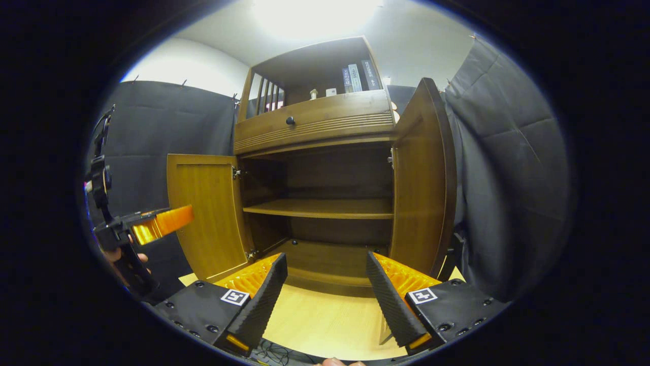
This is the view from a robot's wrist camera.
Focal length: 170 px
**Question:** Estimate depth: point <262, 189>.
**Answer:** 69.0 centimetres

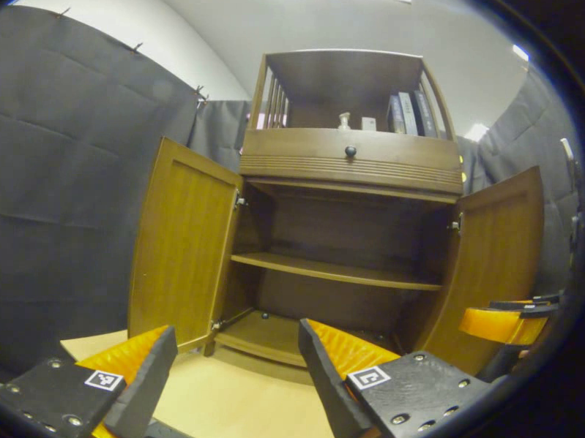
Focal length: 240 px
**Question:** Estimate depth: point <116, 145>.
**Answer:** 81.3 centimetres

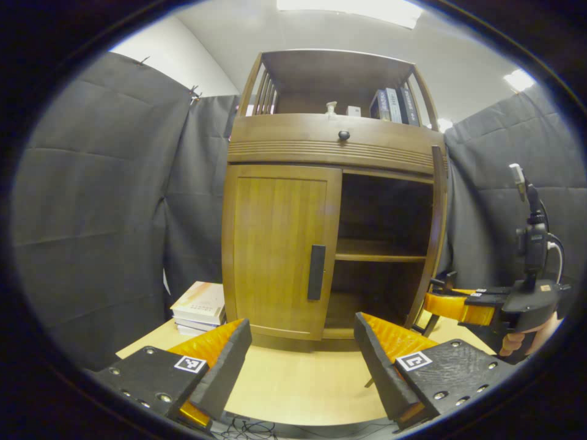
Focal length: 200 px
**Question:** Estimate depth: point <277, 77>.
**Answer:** 69.3 centimetres

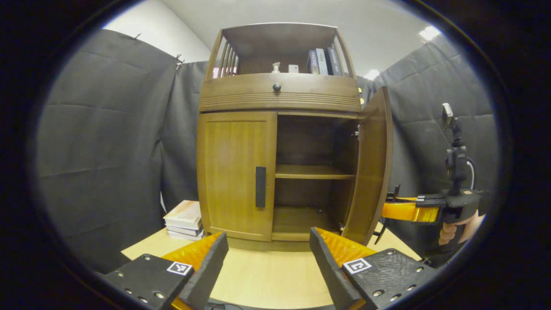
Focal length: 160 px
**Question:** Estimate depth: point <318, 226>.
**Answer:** 64.7 centimetres

